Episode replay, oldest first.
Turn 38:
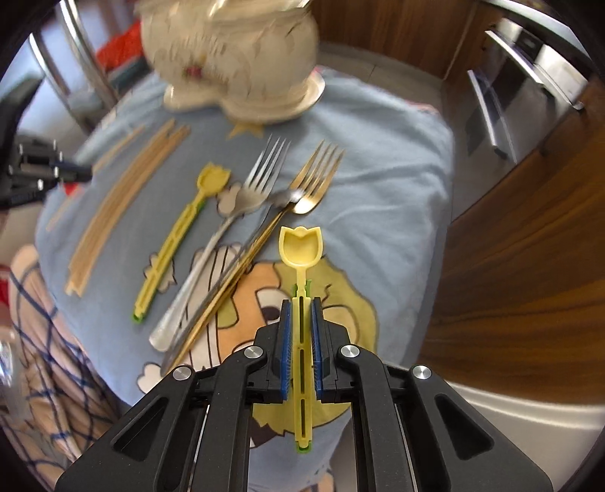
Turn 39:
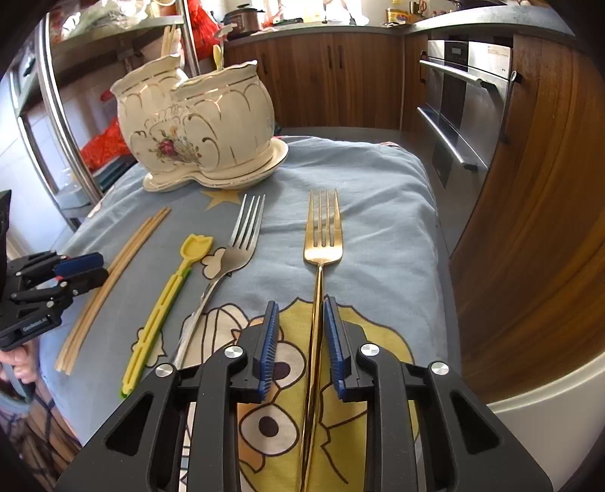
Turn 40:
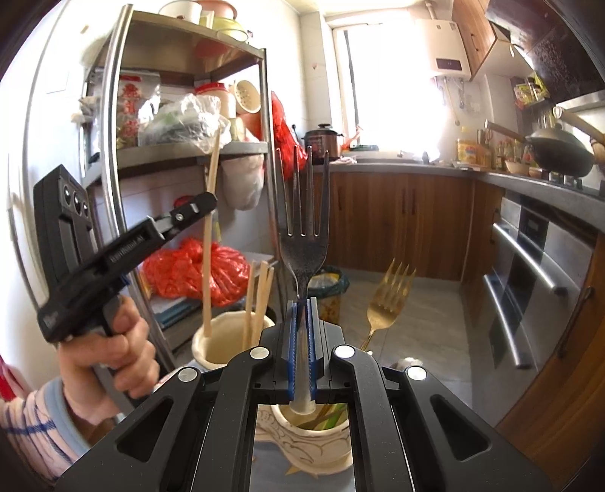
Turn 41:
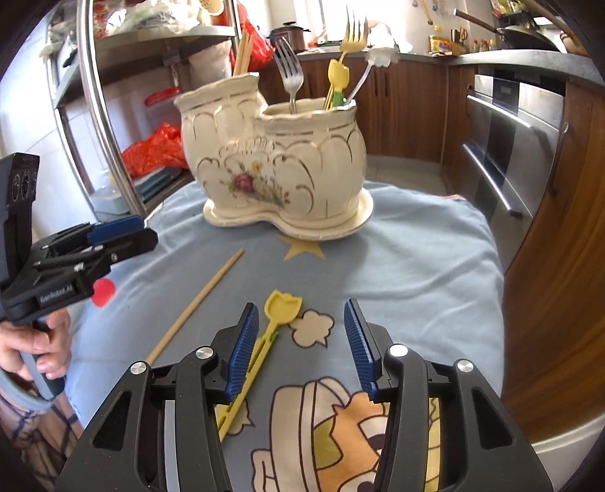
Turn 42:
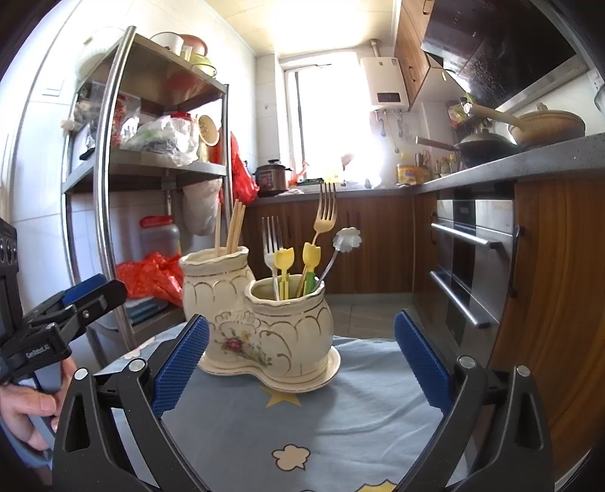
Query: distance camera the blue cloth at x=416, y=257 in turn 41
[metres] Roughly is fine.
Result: around 0.18 meters
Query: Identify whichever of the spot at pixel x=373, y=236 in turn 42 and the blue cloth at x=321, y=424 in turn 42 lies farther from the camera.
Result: the spot at pixel x=373, y=236 in turn 42
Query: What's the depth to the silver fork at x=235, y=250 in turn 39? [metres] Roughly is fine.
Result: around 0.17 meters
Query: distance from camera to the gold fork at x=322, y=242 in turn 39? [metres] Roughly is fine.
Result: around 0.16 meters
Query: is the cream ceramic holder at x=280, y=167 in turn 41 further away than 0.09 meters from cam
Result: yes
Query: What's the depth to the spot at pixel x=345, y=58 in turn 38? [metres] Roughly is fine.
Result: around 1.07 meters
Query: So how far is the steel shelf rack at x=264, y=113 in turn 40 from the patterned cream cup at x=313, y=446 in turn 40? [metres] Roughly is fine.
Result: around 0.85 meters
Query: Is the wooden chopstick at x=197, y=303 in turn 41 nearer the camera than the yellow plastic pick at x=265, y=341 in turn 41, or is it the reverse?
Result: the yellow plastic pick
